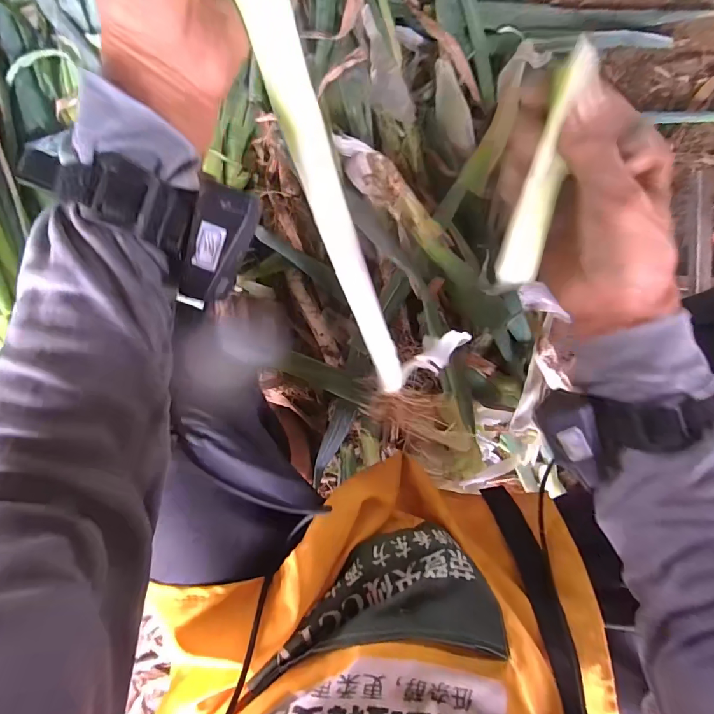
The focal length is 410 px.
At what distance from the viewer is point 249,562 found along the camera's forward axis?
35.5 centimetres

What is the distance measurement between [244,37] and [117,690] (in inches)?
14.22

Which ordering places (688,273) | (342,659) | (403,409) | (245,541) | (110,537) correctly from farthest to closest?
(688,273) > (403,409) > (245,541) > (342,659) > (110,537)

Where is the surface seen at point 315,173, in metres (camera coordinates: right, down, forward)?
(-0.029, -0.129, 0.288)

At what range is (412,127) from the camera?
28.42 inches

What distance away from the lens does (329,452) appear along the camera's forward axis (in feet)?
2.15

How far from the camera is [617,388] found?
26.7 cm

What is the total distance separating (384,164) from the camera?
2.052 feet

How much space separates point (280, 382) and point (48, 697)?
1.638ft

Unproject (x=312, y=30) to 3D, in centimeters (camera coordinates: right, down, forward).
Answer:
(-6.9, -51.0, 64.0)

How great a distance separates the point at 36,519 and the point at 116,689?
9.8 cm

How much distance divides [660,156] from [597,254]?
0.194ft

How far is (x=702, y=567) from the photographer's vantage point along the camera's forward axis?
252 millimetres

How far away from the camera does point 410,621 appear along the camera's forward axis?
1.088ft

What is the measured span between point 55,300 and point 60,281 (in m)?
0.01

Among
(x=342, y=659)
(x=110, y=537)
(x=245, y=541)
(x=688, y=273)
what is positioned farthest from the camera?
(x=688, y=273)

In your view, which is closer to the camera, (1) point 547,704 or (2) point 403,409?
(1) point 547,704

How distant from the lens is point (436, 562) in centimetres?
36.2

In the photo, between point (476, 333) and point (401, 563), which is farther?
point (476, 333)

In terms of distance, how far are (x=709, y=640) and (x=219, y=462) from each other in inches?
13.44

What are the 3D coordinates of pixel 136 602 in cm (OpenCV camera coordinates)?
(-12.5, 13.9, 23.3)

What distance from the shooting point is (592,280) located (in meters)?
0.25

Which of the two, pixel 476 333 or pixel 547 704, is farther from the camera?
pixel 476 333
